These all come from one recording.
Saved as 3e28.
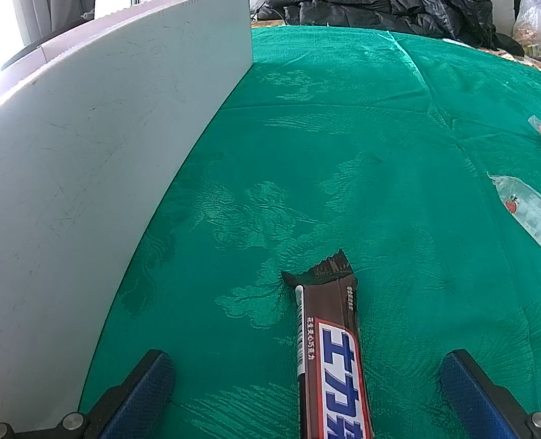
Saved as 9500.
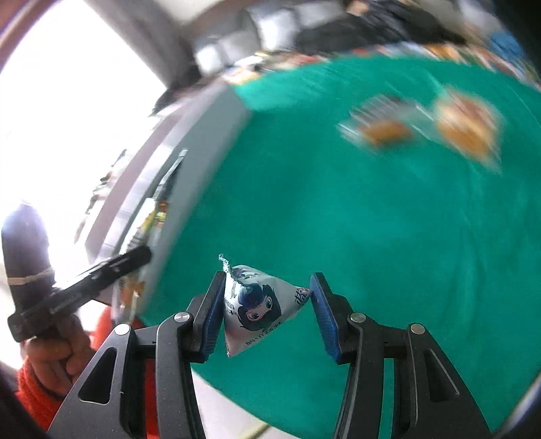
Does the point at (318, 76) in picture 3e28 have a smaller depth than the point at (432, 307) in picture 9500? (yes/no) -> No
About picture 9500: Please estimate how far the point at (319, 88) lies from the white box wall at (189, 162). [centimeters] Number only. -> 33.2
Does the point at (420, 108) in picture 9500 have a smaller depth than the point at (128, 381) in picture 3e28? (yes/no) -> No
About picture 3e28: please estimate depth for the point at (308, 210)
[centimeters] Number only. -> 15.8
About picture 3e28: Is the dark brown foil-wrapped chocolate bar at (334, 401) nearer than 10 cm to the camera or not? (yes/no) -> Yes
